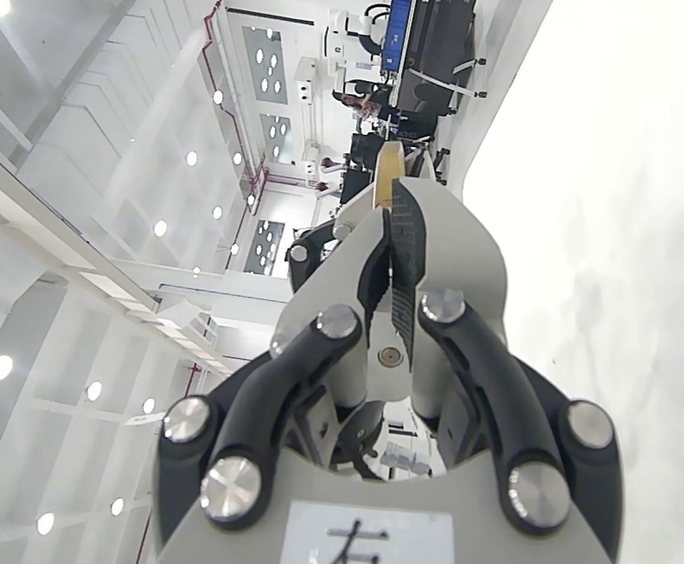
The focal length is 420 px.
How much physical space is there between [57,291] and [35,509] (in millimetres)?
1944

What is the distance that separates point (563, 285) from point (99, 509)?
5917mm

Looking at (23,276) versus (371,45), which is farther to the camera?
(371,45)

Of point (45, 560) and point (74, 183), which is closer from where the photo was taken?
point (74, 183)

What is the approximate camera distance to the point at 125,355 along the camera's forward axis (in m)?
4.89

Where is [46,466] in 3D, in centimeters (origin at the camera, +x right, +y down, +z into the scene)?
(-260.4, 163.3, 394.1)

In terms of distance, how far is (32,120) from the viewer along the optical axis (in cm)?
303.2

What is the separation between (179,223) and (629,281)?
17.911 ft

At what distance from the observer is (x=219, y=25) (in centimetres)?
473.7

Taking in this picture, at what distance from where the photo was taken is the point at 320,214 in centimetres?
605.3

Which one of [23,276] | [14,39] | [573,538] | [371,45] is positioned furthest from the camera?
[371,45]

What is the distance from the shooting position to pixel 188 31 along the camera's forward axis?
4001mm

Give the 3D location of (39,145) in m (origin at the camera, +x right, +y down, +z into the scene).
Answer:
(-2.170, -0.955, 2.905)

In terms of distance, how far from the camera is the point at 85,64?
3263mm

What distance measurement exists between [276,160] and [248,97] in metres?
0.98

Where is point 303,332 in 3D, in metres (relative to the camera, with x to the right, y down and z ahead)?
(-0.007, 0.010, 0.086)

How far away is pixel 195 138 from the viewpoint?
5.08 metres

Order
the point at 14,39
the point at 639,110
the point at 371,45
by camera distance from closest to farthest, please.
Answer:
1. the point at 639,110
2. the point at 14,39
3. the point at 371,45

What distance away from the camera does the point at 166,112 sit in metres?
4.10

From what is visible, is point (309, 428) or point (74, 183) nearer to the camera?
point (309, 428)

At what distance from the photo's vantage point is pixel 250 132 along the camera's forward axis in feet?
19.55

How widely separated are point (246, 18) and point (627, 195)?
5.80 meters

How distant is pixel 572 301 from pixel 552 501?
29.0cm
